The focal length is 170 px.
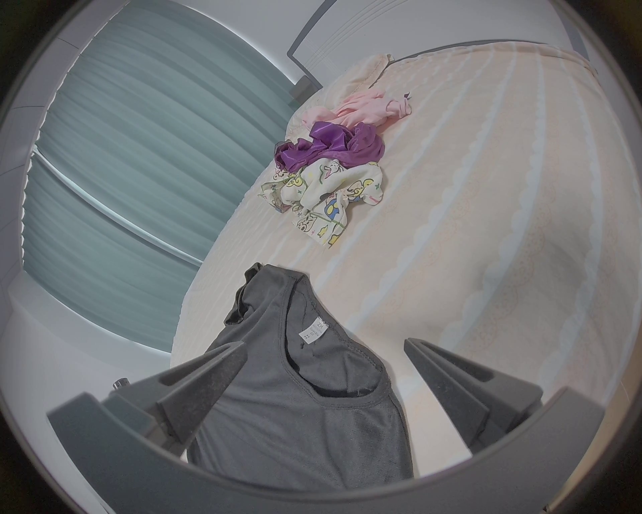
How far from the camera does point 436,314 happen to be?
0.12 metres

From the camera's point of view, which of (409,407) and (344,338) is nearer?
(409,407)

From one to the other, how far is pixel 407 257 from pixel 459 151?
0.531 feet

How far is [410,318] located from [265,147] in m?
1.61

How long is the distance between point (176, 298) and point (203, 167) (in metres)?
1.34

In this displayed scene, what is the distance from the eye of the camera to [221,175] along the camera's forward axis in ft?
4.03

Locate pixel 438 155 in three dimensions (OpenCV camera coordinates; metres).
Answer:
(0.158, -0.136, 0.183)

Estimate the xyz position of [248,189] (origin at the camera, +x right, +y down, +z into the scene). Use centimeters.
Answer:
(-62.3, -58.7, 137.9)

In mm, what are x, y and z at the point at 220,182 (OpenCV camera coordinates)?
(-830, -621, 1249)

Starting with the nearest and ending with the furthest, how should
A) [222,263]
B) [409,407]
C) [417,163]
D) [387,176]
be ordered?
[409,407]
[417,163]
[387,176]
[222,263]

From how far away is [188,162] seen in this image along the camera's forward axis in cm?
105.3

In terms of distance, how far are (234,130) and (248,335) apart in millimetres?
1526

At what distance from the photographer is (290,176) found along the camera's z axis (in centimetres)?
33.2

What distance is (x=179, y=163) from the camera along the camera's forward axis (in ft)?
3.35

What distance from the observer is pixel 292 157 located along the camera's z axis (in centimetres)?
31.2

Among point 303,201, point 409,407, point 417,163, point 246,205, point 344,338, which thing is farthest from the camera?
point 246,205

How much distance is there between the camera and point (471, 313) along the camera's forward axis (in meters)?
0.10

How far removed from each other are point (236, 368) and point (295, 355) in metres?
0.14

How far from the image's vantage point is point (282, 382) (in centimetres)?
18.6

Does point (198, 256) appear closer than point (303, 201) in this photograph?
No

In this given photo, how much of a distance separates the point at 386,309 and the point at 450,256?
7.7cm

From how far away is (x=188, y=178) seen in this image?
1.11 metres

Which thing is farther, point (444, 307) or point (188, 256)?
point (188, 256)
